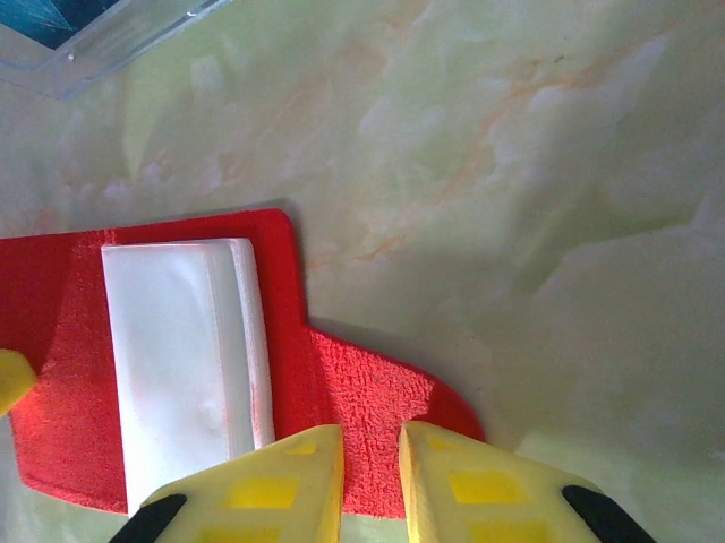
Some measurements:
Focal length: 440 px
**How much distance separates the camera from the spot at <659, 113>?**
It's about 6.8 cm away.

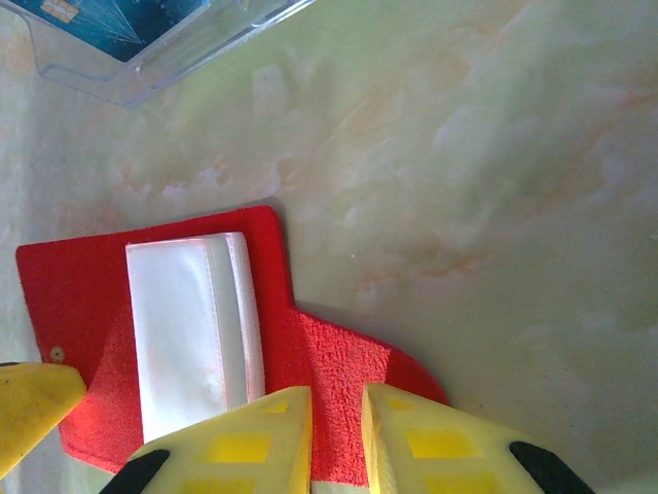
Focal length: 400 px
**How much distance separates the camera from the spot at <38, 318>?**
It's about 20.2 cm away.

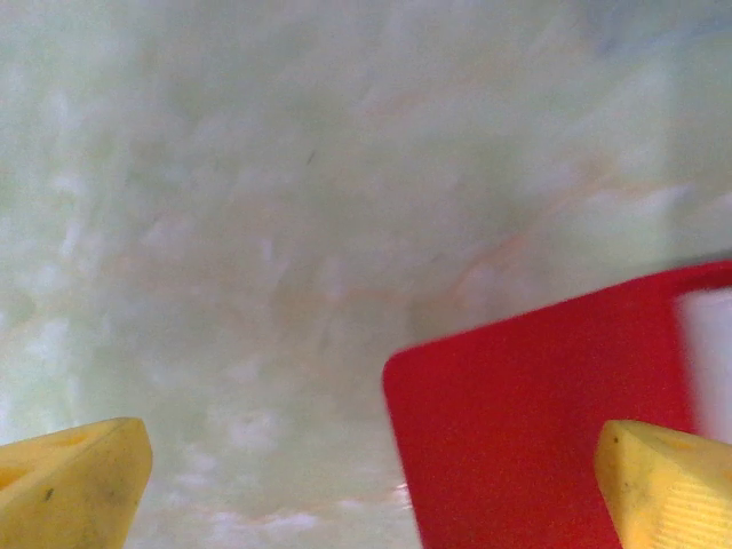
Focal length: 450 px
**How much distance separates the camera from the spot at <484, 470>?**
It's about 11.4 cm away.

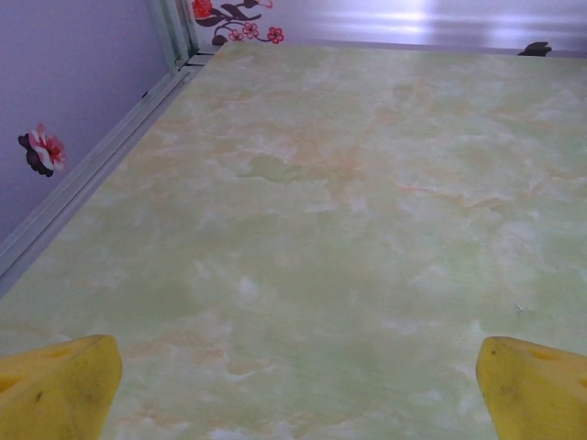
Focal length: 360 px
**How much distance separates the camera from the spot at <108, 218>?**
It's about 23.7 cm away.

